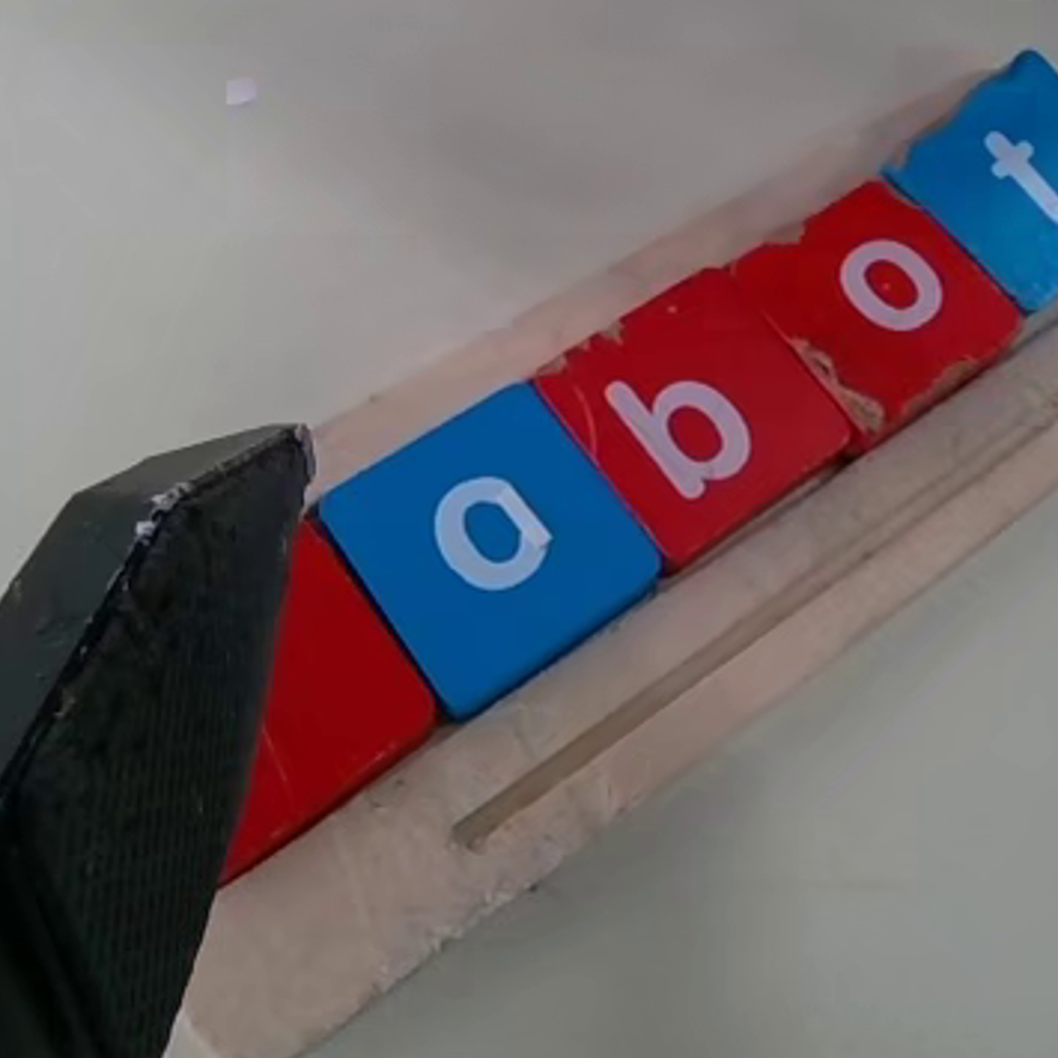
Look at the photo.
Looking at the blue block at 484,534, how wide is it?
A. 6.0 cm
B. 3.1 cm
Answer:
B.
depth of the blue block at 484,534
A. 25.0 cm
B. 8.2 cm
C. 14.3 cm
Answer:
C.
